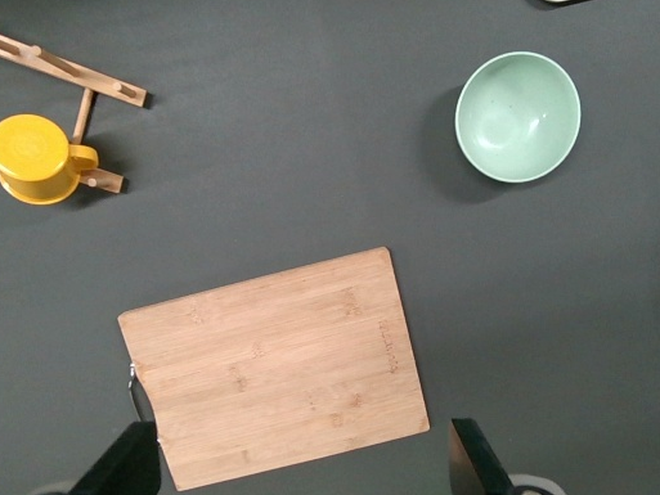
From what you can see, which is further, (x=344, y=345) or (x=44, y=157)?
(x=344, y=345)

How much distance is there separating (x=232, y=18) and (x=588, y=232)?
0.482 m

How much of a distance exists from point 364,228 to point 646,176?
341mm

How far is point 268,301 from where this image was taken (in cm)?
59.1

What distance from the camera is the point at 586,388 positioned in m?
0.620

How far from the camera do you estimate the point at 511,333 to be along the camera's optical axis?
23.98 inches

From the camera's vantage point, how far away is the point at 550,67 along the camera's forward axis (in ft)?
1.730

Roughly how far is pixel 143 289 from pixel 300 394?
0.228 meters

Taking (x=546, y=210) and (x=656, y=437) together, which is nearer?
(x=546, y=210)

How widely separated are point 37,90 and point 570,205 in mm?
628

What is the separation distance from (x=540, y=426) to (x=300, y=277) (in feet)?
1.197

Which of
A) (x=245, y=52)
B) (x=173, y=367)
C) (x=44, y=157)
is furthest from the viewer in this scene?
(x=173, y=367)

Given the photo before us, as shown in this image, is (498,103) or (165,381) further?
(165,381)

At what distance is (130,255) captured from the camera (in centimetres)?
59.3

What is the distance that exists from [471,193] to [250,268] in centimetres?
27.6

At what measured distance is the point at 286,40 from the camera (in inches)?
22.19

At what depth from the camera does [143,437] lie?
138 mm

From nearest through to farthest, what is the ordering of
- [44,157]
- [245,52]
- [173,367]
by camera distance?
[44,157], [245,52], [173,367]

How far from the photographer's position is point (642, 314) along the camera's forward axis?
0.608m

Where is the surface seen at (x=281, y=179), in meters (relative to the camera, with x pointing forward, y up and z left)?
(0.583, 0.079, 0.057)

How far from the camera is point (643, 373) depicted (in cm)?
61.9

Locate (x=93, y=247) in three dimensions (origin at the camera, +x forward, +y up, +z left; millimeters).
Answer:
(591, 0, 280)

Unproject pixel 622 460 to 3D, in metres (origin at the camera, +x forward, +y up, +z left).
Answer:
(0.635, -0.281, -0.384)
